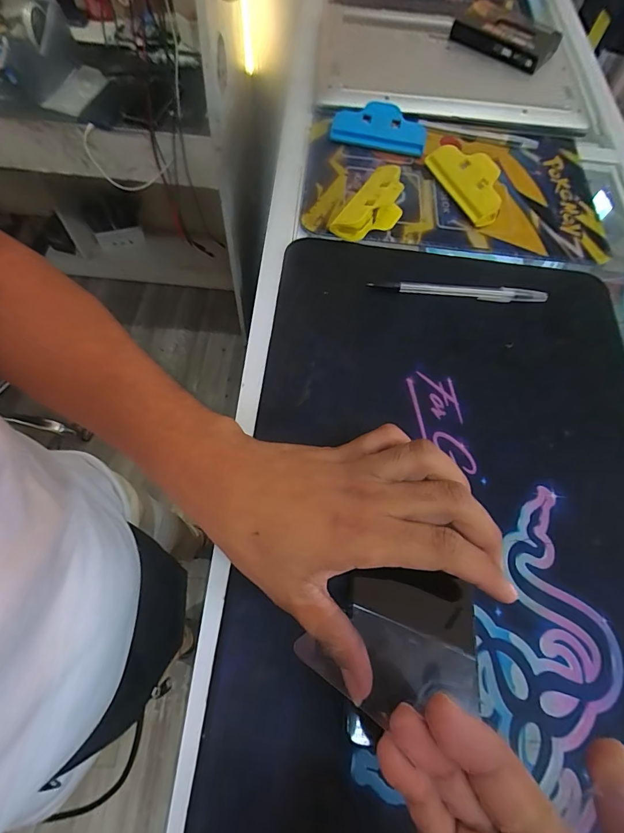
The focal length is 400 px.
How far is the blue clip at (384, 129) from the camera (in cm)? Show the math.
Edge pixels: (332, 118), (427, 135)
Actual span across the line of sight ≈ 10.2 cm
Span in pixels = √((427 - 332)² + (135 - 118)²) = 97 px
Depth = focal length × actual span / span in pixels = 400 × 10.2 / 97 = 42.1 cm
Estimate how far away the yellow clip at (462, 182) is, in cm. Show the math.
Edge pixels: (435, 148), (494, 221)
Actual span across the line of sight ≈ 9.2 cm
Span in pixels = √((494 - 435)² + (221 - 148)²) = 94 px
Depth = focal length × actual span / span in pixels = 400 × 9.2 / 94 = 39.1 cm
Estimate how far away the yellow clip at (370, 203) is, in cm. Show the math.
Edge pixels: (400, 167), (338, 237)
Actual span across the line of sight ≈ 8.7 cm
Span in pixels = √((400 - 338)² + (237 - 167)²) = 94 px
Depth = focal length × actual span / span in pixels = 400 × 8.7 / 94 = 37.0 cm
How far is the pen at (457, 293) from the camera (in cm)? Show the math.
Edge pixels: (368, 287), (548, 296)
Actual span across the line of sight ≈ 15.5 cm
Span in pixels = √((548 - 368)² + (296 - 287)²) = 180 px
Depth = focal length × actual span / span in pixels = 400 × 15.5 / 180 = 34.4 cm
